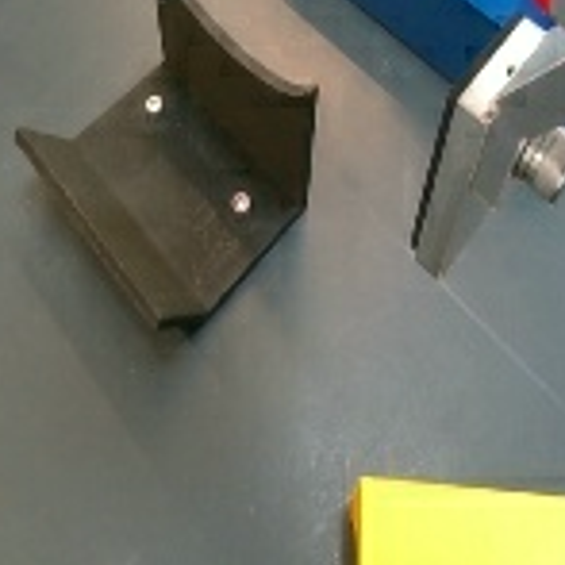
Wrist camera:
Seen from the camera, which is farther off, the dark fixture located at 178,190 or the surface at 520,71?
the dark fixture located at 178,190
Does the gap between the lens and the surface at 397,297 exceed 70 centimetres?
no
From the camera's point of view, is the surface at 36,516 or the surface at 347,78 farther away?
the surface at 347,78
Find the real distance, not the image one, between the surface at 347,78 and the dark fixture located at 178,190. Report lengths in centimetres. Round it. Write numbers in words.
thirteen centimetres
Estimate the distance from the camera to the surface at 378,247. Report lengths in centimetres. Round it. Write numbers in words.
thirty-three centimetres
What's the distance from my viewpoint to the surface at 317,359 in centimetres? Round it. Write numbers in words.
thirty-one centimetres
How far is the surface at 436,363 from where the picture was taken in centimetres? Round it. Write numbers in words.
thirty-one centimetres
